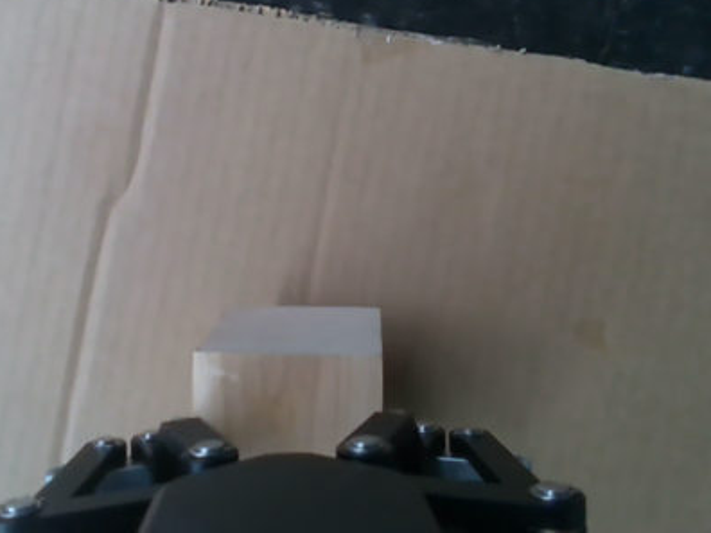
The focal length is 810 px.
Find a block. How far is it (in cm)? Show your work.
Position in the image: (288, 375)
Endpoints: (193, 381), (381, 381)
Apparent span = 381 - 193 = 188 px
Real span ~ 4.4 cm
Depth = focal length * real span / apparent span = 810 * 4.4 / 188 = 19.0 cm
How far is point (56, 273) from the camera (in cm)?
32.8
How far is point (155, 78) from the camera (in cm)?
32.7
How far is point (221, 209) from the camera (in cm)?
32.5
